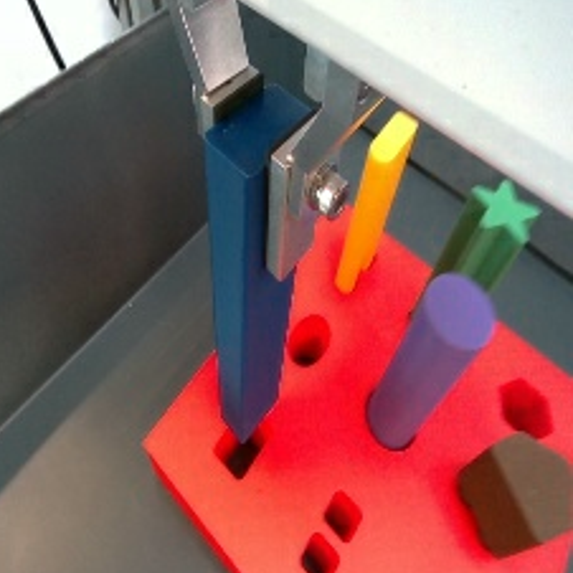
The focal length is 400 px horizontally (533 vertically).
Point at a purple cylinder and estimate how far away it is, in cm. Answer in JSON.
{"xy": [455, 318], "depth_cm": 18.5}
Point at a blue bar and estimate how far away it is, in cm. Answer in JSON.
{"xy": [252, 308], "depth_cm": 16.3}
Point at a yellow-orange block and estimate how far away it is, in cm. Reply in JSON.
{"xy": [389, 150], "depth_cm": 23.2}
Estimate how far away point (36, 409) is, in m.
0.317
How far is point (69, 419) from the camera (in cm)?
31.4
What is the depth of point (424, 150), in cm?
43.6
